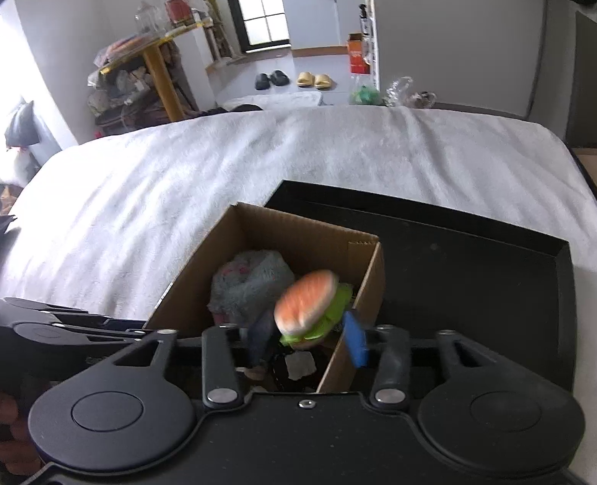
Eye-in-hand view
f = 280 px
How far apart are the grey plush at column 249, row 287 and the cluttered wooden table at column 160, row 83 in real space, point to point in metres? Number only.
1.088
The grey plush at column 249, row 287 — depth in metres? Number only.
0.221
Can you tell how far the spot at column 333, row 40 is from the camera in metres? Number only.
1.953
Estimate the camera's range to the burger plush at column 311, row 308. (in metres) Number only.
0.120
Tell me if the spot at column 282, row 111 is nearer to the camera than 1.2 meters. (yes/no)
yes
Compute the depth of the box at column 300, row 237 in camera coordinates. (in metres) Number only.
0.244
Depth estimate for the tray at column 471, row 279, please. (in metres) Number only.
0.258
